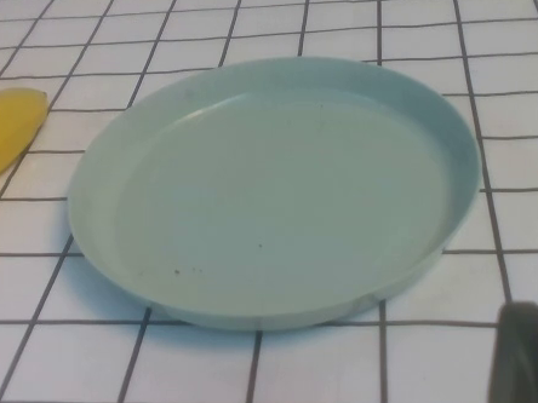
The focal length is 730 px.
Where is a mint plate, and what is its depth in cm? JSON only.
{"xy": [275, 190], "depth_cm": 35.5}
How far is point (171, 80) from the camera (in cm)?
45.2
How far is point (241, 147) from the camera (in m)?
0.39
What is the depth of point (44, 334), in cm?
30.8
